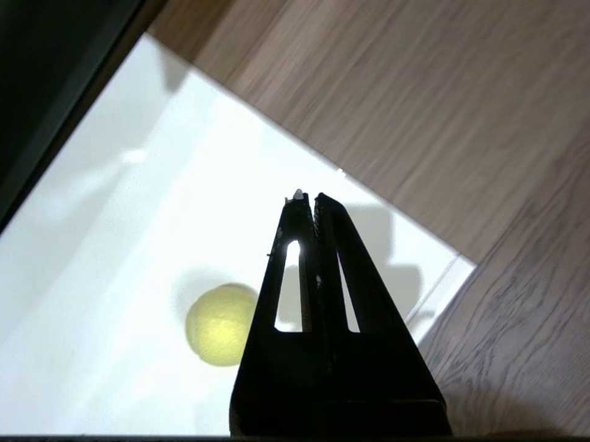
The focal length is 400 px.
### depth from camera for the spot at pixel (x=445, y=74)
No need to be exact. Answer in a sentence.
The spot at pixel (x=445, y=74) lies at roughly 36cm from the camera.

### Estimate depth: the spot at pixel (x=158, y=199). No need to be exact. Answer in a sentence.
The z-distance from the camera to the spot at pixel (x=158, y=199) is 37cm.

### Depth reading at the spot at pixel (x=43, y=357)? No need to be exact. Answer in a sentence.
The spot at pixel (x=43, y=357) sits 37cm from the camera.

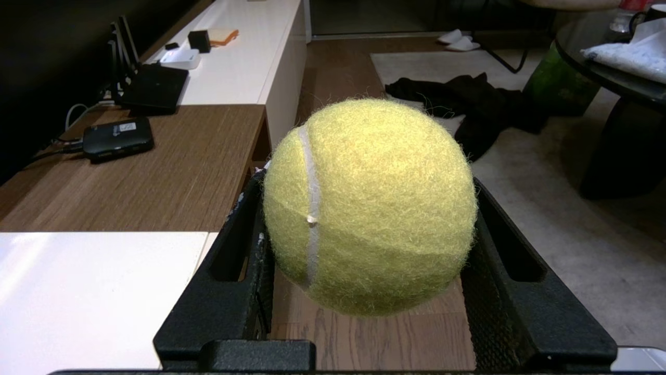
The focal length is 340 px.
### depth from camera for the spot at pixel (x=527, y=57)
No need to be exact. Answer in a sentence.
The spot at pixel (x=527, y=57) lies at roughly 197cm from the camera.

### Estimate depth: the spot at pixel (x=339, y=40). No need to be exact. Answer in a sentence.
The z-distance from the camera to the spot at pixel (x=339, y=40) is 223cm.

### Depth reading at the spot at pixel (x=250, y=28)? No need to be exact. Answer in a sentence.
The spot at pixel (x=250, y=28) sits 111cm from the camera.

